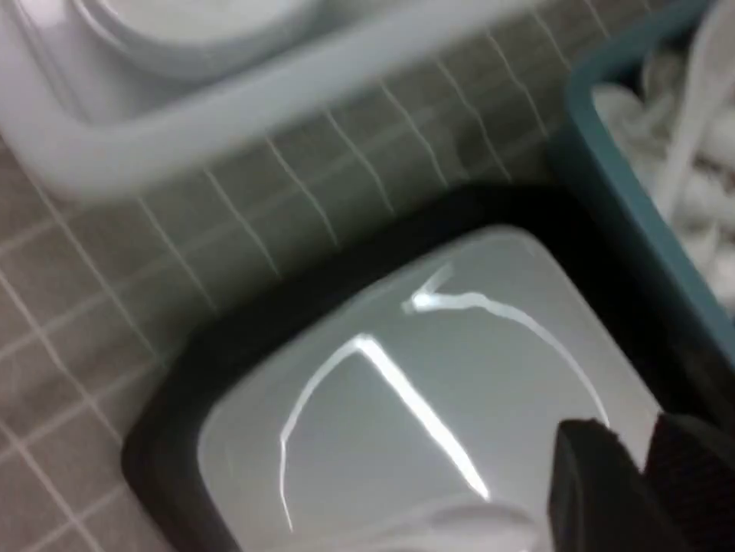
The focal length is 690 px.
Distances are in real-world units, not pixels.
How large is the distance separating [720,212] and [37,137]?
359 millimetres

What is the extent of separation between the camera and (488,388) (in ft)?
1.328

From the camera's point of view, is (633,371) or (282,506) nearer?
(282,506)

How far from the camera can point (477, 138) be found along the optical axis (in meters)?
0.426

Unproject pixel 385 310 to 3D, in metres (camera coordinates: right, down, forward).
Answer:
(0.010, 0.020, 0.389)

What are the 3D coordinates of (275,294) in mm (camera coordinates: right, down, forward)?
(-48, 10, 362)

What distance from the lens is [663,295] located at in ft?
1.316

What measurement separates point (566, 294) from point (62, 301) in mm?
276

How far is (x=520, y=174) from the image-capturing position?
1.414ft

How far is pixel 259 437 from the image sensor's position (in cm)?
36.8

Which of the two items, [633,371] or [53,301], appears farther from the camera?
[633,371]

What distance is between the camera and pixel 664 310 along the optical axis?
0.413 metres

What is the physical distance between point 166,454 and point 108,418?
35mm

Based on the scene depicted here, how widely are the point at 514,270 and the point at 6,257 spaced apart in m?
0.271

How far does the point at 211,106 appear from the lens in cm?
24.6

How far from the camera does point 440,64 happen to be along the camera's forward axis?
0.425 meters

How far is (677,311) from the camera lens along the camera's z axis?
0.398m

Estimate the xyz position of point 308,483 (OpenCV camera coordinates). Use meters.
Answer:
(-0.032, 0.112, 0.373)

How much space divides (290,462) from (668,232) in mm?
230

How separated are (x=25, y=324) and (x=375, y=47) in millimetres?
227
